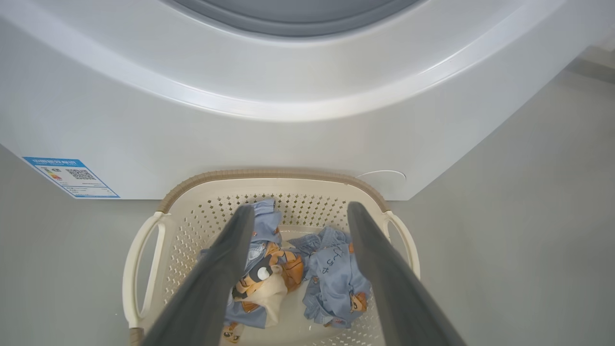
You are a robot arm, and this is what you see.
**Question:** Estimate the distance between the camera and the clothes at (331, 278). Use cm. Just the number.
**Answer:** 30.1

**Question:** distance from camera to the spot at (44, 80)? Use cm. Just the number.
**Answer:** 18.2

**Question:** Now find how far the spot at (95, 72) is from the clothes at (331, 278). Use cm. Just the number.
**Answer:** 31.6

